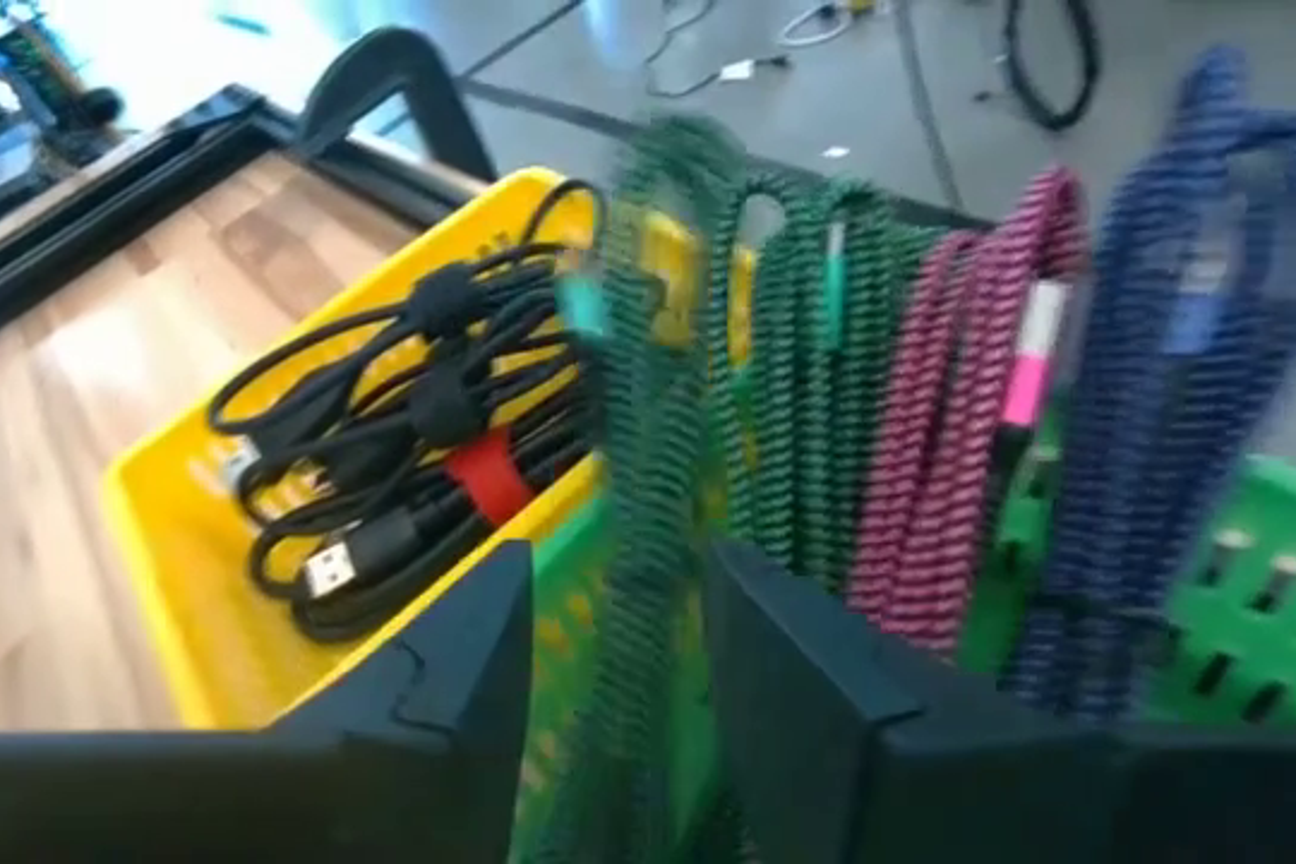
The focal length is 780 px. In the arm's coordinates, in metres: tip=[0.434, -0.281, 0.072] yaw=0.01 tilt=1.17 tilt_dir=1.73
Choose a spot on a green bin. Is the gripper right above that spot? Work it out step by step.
Green bin: pixel (1227, 577)
Where the gripper would land: (667, 663)
Offset right in the image ≈ 0.089 m
Offset up in the image ≈ 0.007 m
Image right, in the arm's axes = (cos(yaw), sin(yaw)) = (cos(0.01), sin(0.01)) = (1.000, 0.010)
Image up, in the arm's axes = (-sin(yaw), cos(yaw)) = (-0.010, 1.000)
Move = offset right × image right + offset up × image up = 0.089 × (1.000, 0.010) + 0.007 × (-0.010, 1.000) = (0.089, 0.008) m
Target = tip + move = (0.434, -0.281) + (0.089, 0.008) = (0.523, -0.273) m
Distance to move = √(0.089² + 0.008²) = 0.089 m
Lined up (within 0.02 m)? 0.089 ≥ 0.02, so no
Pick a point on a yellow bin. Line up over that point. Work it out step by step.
Yellow bin: pixel (243, 601)
Where the gripper would land: (667, 663)
Offset right in the image ≈ -0.112 m
Offset up in the image ≈ 0.048 m
Image right, in the arm's axes = (cos(yaw), sin(yaw)) = (cos(0.01), sin(0.01)) = (1.000, 0.010)
Image up, in the arm's axes = (-sin(yaw), cos(yaw)) = (-0.010, 1.000)
Move = offset right × image right + offset up × image up = -0.112 × (1.000, 0.010) + 0.048 × (-0.010, 1.000) = (-0.112, 0.047) m
Target = tip + move = (0.434, -0.281) + (-0.112, 0.047) = (0.322, -0.234) m
Distance to move = √((-0.112)² + 0.047²) = 0.121 m
Already lined up (within 0.02 m)? 0.121 ≥ 0.02, so no
